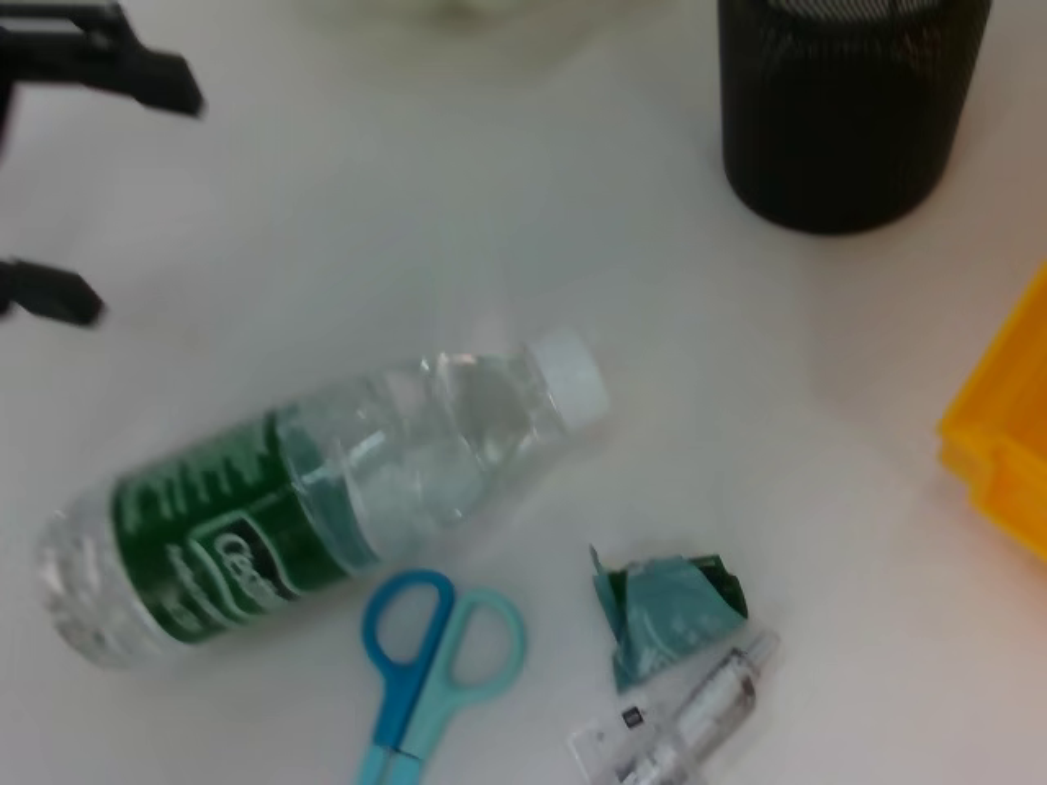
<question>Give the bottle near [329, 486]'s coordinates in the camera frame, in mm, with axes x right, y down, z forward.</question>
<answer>[-60, 27, 292]</answer>
